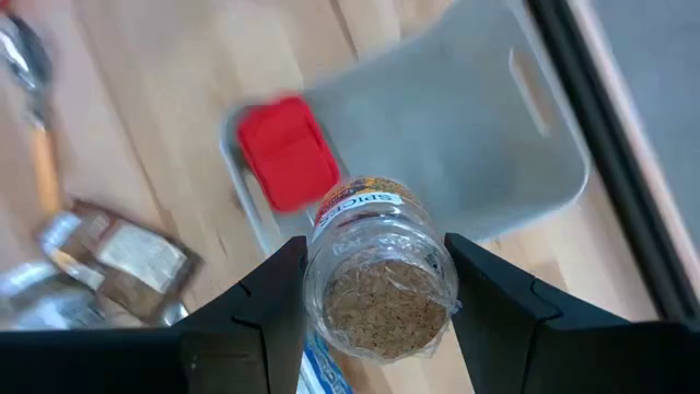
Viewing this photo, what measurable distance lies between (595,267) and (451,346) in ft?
0.42

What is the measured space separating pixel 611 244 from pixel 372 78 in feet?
0.76

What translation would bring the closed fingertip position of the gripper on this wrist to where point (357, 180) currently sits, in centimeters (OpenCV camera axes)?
(-0.8, -2.3, 0.8)

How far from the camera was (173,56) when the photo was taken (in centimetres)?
31.2

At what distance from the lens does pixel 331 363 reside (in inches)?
11.11

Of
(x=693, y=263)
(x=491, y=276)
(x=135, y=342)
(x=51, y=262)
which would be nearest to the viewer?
(x=135, y=342)

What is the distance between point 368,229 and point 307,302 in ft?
0.08

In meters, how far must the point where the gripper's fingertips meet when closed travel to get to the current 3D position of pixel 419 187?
0.19

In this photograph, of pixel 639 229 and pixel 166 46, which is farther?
pixel 166 46

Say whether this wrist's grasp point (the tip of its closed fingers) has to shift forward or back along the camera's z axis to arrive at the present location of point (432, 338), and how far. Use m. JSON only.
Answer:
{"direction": "back", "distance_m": 0.023}

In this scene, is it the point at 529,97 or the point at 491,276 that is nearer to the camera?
the point at 491,276

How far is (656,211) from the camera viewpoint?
26.4cm

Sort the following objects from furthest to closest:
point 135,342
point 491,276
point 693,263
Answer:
point 693,263 → point 491,276 → point 135,342

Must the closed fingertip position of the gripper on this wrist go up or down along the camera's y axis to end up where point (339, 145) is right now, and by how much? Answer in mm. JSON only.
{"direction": "up", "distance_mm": 59}

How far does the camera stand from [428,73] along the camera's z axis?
0.29 m

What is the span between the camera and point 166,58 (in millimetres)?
312

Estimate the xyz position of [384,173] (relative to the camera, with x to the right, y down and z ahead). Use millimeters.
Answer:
(30, -17, 292)

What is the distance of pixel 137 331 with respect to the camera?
0.04m

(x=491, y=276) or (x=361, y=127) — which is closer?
(x=491, y=276)

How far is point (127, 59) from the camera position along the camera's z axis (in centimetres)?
31.6

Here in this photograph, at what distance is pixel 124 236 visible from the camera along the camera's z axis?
304mm

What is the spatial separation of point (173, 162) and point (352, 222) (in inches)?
10.67

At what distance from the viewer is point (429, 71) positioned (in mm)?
287

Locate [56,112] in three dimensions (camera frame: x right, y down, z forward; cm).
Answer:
(-26.8, -7.5, 32.3)

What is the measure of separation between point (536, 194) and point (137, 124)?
342mm

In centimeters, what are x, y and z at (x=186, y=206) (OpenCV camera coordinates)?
(-14.2, 1.0, 31.2)

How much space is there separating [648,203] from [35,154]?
51.9cm
